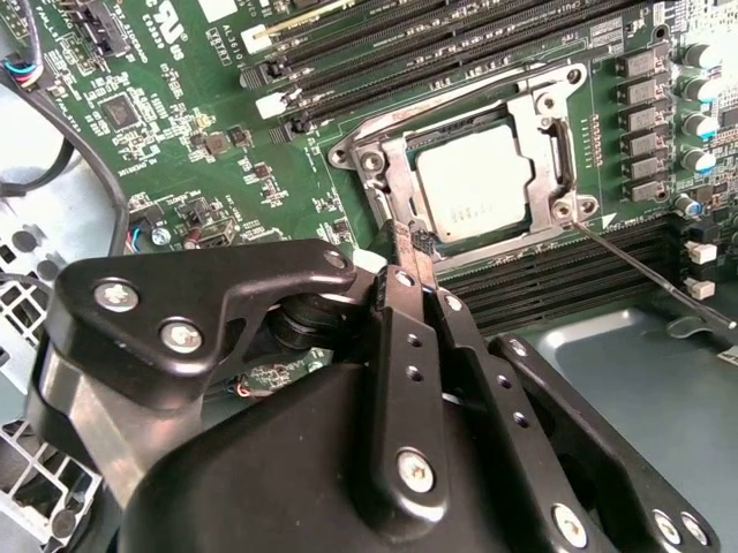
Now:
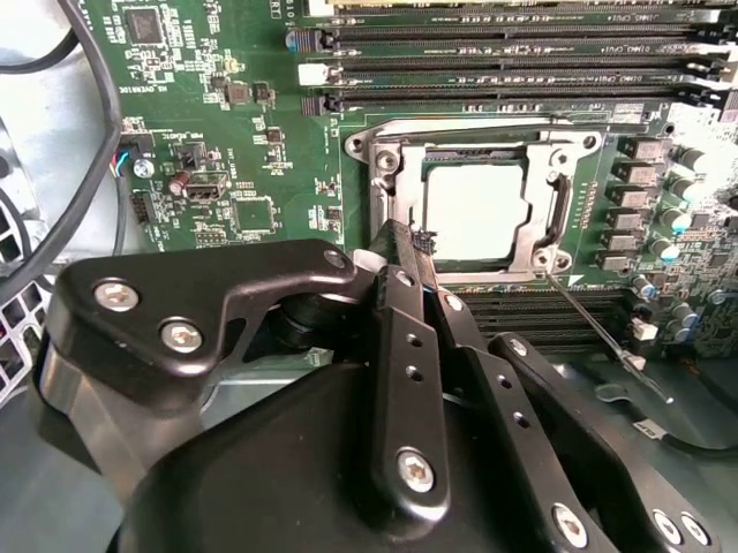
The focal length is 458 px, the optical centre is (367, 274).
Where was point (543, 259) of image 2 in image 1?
[564, 210]
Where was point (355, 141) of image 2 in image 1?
[338, 152]
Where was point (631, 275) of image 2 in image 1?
[671, 198]
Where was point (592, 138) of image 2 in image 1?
[576, 72]
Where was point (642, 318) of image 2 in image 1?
[696, 240]
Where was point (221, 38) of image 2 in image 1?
[187, 99]
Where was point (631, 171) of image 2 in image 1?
[629, 91]
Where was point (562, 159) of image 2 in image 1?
[548, 103]
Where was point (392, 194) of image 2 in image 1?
[388, 191]
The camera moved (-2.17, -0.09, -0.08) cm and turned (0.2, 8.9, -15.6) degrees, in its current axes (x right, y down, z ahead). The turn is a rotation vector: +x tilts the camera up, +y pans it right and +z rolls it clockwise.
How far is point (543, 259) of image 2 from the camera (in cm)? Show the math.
In image 1: (564, 210)
Lens distortion: small
Without the rotation = (564, 210) rotated by (-0.2, -8.9, 15.6) degrees = (494, 258)
Parallax in x = 494 - 543 = -49 px
Pixels from centre = 494 - 367 = 127 px
Depth = (focal length * move right - pixels from centre * move ahead) / parallax = (458 * (-2.17) - 127 * (-0.08)) / (-49) = (-993.86 - (-10.16)) / (-49) = -983.7 / (-49) = 20.1 cm
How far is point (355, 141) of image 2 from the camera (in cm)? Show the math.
In image 1: (338, 152)
Lens distortion: small
Without the rotation = (338, 152) rotated by (-0.2, -8.9, 15.6) degrees = (301, 139)
Parallax in x = 301 - 355 = -54 px
Pixels from centre = 301 - 367 = -66 px
Depth = (focal length * move right - pixels from centre * move ahead) / parallax = (458 * (-2.17) - (-66) * (-0.08)) / (-54) = (-993.86 - 5.28) / (-54) = -999.14 / (-54) = 18.5 cm
